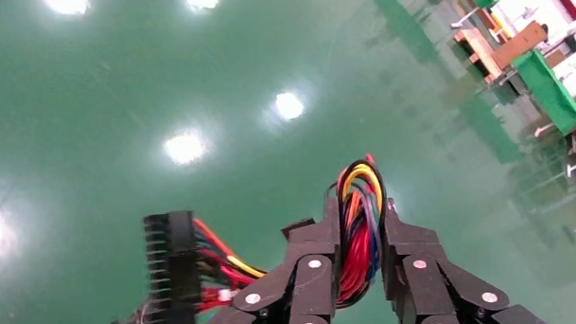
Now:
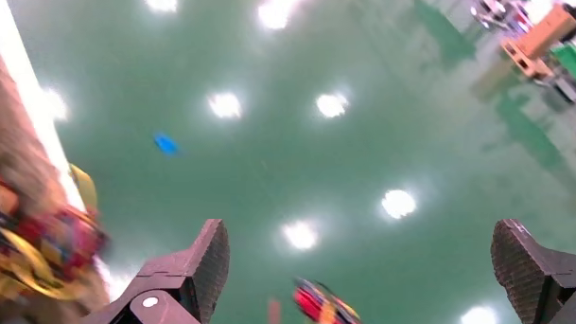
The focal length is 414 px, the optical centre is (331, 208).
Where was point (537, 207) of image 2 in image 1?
[413, 101]
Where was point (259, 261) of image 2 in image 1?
[120, 180]
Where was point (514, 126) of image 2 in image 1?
[392, 19]
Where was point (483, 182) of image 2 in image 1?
[361, 79]
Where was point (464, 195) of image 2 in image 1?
[343, 93]
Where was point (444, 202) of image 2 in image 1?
[322, 101]
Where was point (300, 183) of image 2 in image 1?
[159, 89]
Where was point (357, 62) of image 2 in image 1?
out of view
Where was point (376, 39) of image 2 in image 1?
out of view
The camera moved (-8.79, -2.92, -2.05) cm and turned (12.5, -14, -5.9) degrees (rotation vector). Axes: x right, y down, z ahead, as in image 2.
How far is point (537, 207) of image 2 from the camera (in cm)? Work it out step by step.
Match in image 1: (413, 101)
Lens distortion: small
Corrected for the turn = (413, 101) rotated by (-12.5, 14, 5.9) degrees = (528, 204)
Parallax in x = 528 - 537 = -9 px, too small to triangulate
Depth ~ 320.3 cm
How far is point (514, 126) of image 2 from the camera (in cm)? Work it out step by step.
Match in image 1: (392, 19)
Lens distortion: small
Corrected for the turn = (392, 19) rotated by (-12.5, 14, 5.9) degrees = (508, 123)
Parallax in x = 508 - 514 = -6 px, too small to triangulate
Depth ~ 393.8 cm
